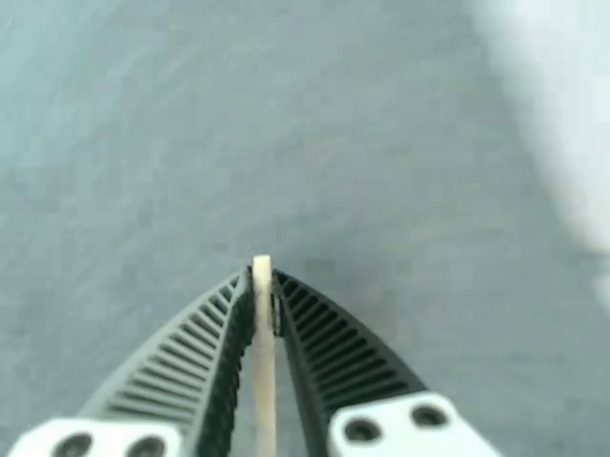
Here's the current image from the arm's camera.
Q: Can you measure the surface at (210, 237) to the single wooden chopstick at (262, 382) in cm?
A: 11.4 cm
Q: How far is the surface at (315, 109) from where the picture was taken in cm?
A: 24.0 cm
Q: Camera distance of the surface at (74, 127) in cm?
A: 19.4 cm
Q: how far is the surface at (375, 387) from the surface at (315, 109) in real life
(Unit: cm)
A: 18.5 cm
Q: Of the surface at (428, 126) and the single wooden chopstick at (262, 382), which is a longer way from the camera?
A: the surface at (428, 126)
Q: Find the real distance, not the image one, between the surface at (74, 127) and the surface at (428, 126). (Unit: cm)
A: 20.5 cm
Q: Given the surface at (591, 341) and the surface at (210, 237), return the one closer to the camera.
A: the surface at (210, 237)
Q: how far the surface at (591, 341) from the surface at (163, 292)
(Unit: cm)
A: 34.3 cm
